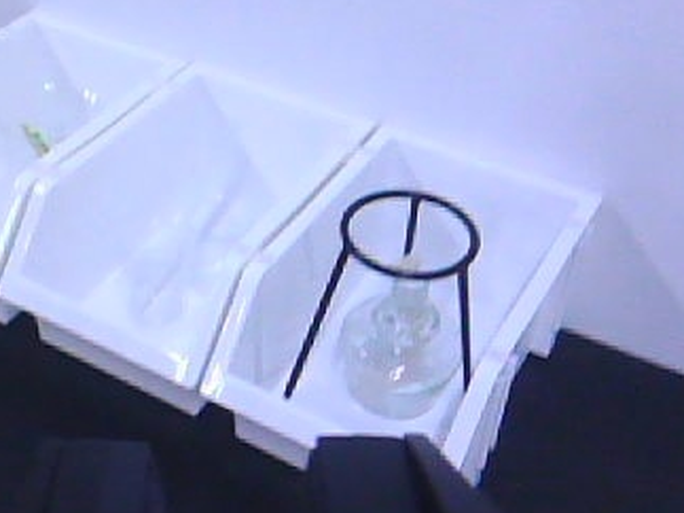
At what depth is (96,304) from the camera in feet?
2.379

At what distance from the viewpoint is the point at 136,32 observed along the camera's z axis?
79.0cm

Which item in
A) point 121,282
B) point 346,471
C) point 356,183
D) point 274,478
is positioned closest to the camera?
point 346,471

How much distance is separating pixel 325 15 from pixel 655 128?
222 mm

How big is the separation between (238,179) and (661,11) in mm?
331

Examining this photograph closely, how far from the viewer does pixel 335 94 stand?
0.740 metres

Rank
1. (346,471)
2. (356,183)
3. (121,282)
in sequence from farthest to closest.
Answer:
(121,282) → (356,183) → (346,471)

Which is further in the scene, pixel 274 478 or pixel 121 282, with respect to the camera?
pixel 121 282

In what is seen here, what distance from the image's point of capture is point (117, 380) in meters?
0.681

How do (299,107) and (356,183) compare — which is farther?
(299,107)

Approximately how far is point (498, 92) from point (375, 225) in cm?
12.4

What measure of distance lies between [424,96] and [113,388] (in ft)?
0.933

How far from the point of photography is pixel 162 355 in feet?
2.008

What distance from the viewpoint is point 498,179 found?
707 mm

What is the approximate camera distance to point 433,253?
64.6 cm

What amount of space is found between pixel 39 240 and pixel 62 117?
0.207m

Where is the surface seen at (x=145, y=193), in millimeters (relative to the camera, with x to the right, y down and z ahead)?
(-143, -45, 749)

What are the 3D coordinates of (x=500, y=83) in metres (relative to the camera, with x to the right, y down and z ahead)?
(0.100, -0.110, 0.678)

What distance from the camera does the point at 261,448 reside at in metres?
0.647

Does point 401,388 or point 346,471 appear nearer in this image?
point 346,471

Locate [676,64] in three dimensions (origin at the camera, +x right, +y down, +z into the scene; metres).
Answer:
(0.190, -0.110, 0.624)

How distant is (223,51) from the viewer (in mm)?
763

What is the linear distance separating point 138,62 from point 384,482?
0.720 metres
